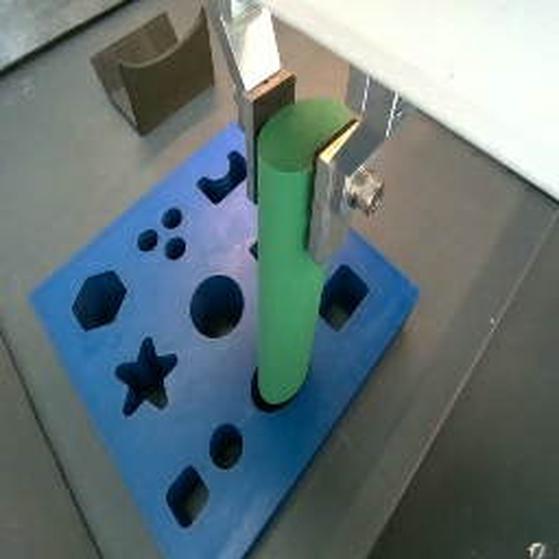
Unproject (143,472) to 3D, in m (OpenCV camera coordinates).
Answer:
(-0.086, 0.094, 0.224)

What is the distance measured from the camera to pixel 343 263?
28.7 cm

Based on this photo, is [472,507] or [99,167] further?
[99,167]

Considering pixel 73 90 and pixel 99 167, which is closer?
pixel 99 167

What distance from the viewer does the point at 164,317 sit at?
0.270m

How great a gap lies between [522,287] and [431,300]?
0.289 ft

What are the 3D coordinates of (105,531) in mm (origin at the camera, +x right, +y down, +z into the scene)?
(-125, 141, 254)

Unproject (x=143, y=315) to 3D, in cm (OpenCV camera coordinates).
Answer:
(-10.3, 2.0, 27.1)

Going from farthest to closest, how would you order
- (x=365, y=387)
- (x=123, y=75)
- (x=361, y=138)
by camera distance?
(x=123, y=75) → (x=365, y=387) → (x=361, y=138)

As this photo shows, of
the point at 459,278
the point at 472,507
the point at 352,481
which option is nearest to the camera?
the point at 472,507

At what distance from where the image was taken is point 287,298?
0.163 metres

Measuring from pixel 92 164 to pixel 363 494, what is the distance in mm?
398

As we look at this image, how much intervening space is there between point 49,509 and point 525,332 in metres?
0.375

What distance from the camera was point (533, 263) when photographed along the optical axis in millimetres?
339

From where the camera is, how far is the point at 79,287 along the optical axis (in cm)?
28.3

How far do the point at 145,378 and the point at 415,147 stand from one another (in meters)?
0.358

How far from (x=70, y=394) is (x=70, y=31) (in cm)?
44.6

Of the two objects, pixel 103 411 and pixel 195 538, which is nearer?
pixel 195 538

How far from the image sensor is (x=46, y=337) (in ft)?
1.050

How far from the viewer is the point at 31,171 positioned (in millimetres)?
409

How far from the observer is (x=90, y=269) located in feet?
0.950

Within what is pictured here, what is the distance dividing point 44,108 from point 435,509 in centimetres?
55.8

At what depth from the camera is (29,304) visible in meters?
0.334
